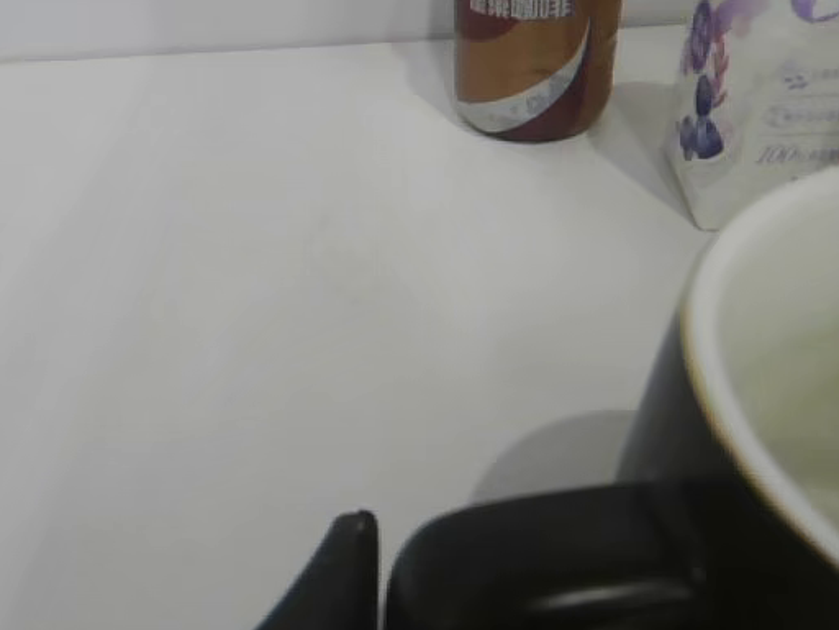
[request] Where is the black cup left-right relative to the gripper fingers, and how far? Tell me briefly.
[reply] 0.013 m right.
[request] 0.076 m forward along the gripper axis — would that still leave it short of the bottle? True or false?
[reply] True
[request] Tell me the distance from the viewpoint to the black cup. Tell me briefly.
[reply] 0.076 m or so.
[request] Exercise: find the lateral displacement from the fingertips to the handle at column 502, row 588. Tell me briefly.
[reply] Close to 0.009 m right.
